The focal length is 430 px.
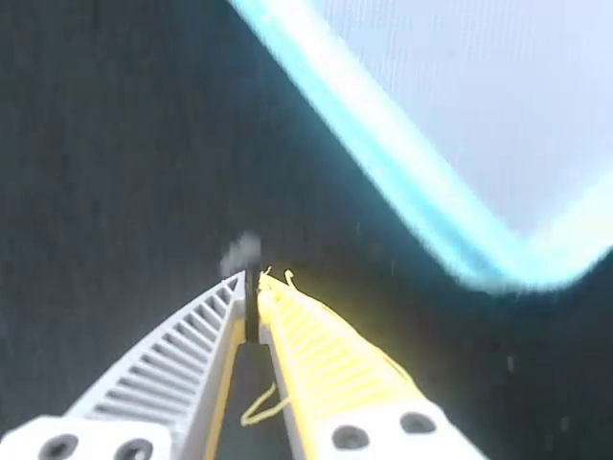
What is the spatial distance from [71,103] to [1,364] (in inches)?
4.68

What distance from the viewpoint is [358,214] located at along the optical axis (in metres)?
0.176

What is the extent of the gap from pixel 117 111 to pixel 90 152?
0.023 metres

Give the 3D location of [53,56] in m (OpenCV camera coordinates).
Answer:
(-0.124, -0.086, 0.212)

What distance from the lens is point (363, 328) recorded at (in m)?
0.164

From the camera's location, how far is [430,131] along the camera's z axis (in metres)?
0.180

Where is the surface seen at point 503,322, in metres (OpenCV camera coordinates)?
(0.073, 0.034, 0.161)

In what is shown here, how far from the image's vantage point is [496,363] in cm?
15.8

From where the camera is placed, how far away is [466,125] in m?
0.179

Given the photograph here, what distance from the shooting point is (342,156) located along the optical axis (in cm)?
18.3

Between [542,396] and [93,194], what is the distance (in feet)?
0.643

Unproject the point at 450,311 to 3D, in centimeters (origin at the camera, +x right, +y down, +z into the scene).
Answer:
(5.5, 3.0, 16.3)

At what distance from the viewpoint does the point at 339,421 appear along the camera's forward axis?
7.8 cm

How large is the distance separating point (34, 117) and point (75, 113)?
0.068 ft

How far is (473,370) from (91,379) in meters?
0.146

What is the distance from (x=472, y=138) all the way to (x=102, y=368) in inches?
6.86

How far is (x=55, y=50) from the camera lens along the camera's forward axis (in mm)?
213

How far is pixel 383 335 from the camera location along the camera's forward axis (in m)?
0.163
